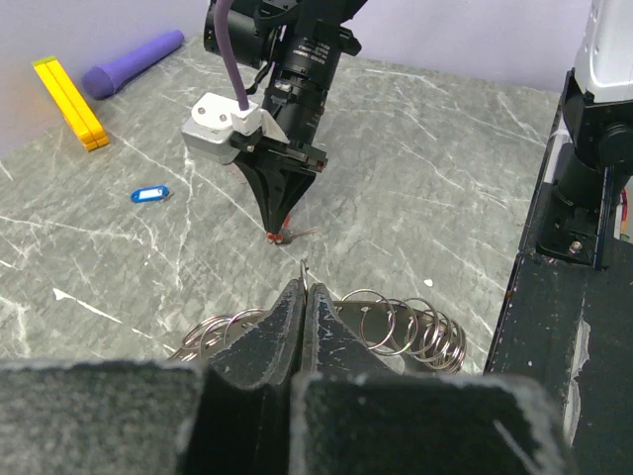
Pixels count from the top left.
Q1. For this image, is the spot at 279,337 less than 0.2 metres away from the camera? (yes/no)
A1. yes

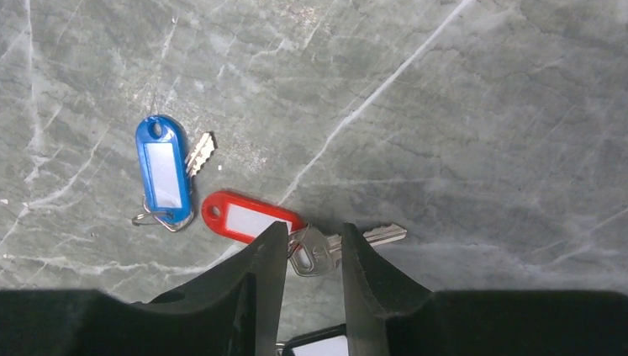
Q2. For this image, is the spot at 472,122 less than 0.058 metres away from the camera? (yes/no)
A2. no

